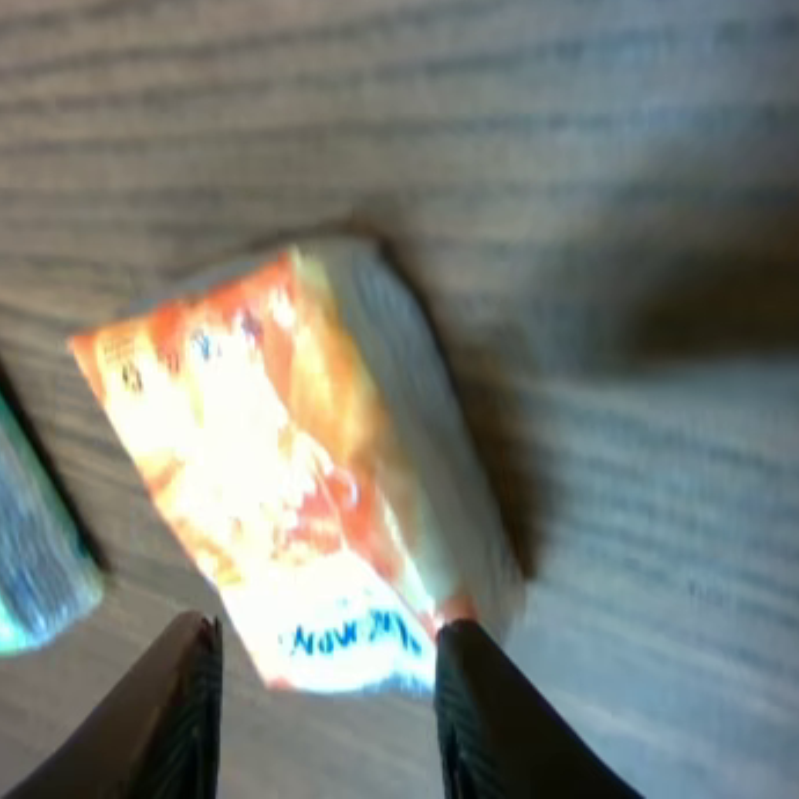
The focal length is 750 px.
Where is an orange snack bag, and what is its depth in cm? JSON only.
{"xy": [272, 383], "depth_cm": 10.7}
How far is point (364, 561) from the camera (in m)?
0.112
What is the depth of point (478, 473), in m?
0.125
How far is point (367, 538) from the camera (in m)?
0.110
